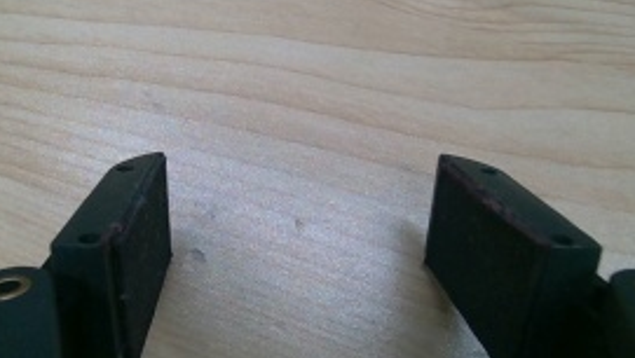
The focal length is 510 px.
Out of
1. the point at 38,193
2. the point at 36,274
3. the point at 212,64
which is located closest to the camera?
the point at 36,274

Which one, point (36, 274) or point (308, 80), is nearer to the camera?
point (36, 274)

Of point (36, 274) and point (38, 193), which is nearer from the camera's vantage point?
point (36, 274)

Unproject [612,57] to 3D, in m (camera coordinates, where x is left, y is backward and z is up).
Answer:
(-0.082, -0.152, 0.034)

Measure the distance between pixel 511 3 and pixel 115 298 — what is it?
14.3 centimetres

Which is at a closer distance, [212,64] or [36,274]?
[36,274]

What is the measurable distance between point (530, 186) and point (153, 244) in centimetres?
9.2

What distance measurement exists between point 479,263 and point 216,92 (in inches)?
3.23

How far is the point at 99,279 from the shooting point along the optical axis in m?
0.065

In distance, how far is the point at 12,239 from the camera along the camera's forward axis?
111 millimetres

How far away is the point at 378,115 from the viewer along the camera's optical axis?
0.136 metres

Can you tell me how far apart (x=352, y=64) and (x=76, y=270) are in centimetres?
10.0

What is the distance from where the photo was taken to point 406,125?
135mm

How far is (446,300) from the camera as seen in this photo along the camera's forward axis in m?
0.114

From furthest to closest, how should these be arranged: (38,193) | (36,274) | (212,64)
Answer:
(212,64) > (38,193) > (36,274)

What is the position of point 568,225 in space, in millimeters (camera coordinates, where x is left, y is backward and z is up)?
(-35, -76, -7)

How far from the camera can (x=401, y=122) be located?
0.446ft

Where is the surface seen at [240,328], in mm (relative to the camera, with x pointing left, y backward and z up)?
(17, -108, -32)

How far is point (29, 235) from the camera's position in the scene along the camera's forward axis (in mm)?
112

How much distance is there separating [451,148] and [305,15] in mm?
58

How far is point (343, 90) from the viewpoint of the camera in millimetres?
139

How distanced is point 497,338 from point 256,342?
0.159ft

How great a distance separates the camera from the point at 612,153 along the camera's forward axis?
13.7 cm
